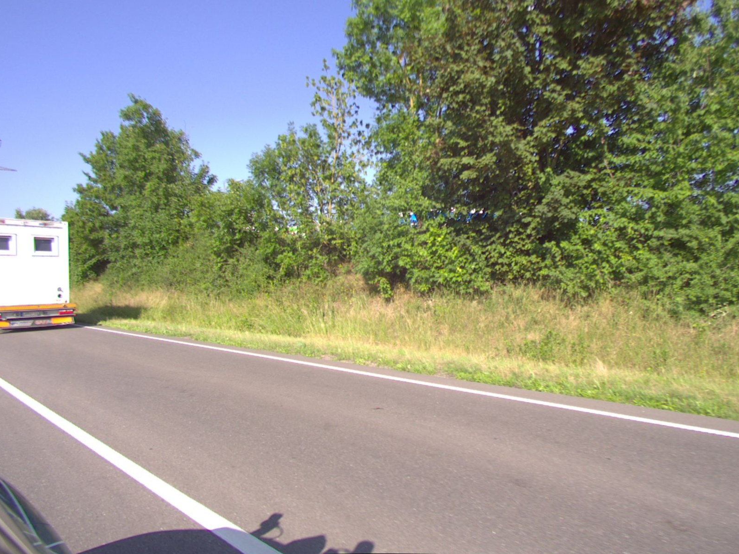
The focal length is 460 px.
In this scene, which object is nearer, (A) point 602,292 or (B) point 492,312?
(A) point 602,292

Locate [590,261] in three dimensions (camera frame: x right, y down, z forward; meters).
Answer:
(4.67, -0.30, 9.59)

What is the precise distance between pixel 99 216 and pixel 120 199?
1.60 metres

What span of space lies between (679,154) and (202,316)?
15.6m

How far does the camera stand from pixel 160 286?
73.4 feet

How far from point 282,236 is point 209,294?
5.55 meters

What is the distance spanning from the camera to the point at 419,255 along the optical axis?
12.4m

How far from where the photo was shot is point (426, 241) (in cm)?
1281

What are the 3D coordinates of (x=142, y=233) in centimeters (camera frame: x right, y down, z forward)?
(-1178, -220, 2432)

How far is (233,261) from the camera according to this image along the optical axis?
747 inches

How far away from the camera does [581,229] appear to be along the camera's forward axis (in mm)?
10397

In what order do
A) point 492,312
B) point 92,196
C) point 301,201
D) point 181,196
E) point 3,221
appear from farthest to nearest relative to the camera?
point 92,196
point 181,196
point 301,201
point 3,221
point 492,312

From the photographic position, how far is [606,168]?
10229 millimetres

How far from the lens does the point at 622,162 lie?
9611 millimetres

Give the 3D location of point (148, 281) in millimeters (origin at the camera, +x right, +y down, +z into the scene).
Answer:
(-11401, 245, 24167)

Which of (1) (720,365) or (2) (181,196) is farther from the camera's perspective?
(2) (181,196)

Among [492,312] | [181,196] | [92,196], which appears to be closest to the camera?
[492,312]

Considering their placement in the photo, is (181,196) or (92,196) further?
(92,196)

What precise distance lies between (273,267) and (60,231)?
6.75m

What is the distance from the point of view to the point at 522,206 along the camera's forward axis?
10794 mm

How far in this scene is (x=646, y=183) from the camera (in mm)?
10035

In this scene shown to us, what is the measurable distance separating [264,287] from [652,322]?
502 inches

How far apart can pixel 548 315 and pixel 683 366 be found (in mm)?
2897
